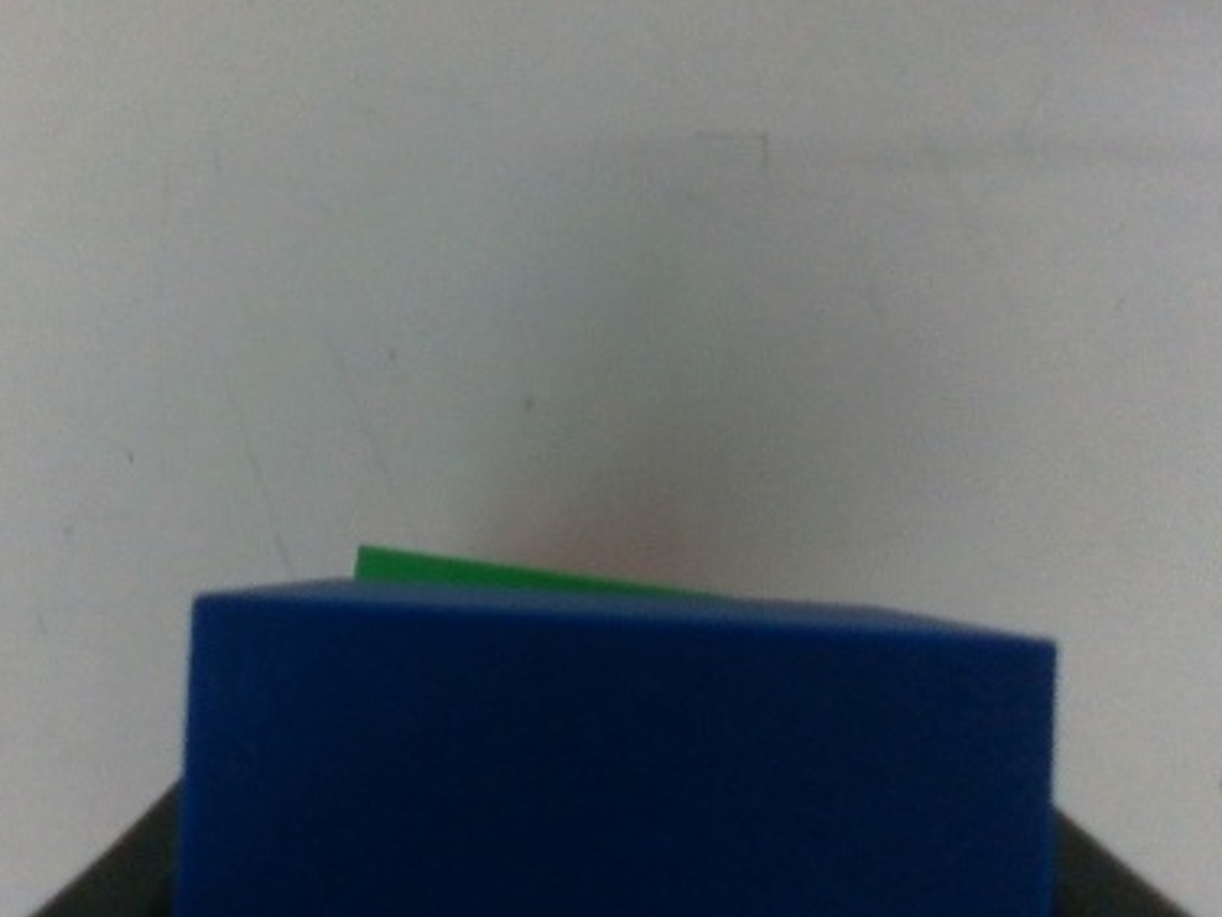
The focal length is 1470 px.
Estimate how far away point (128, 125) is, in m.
0.313
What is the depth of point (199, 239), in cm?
30.7
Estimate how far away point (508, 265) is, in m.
0.303
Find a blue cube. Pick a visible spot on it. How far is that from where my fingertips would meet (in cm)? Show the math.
Where the fingertips would meet: at (570, 894), depth: about 11.9 cm
Blue cube: at (612, 834), depth: about 9.1 cm
Ahead = object depth - fingertip depth = 9.1 - 11.9 = -2.8 cm
Right of the fingertips: about 0.1 cm
Down from the fingertips: about -1.1 cm
Total distance = sqrt(ahead^2 + right^2 + down^2) = sqrt((-2.8)^2 + 0.1^2 + (-1.1)^2) = 3.0 cm
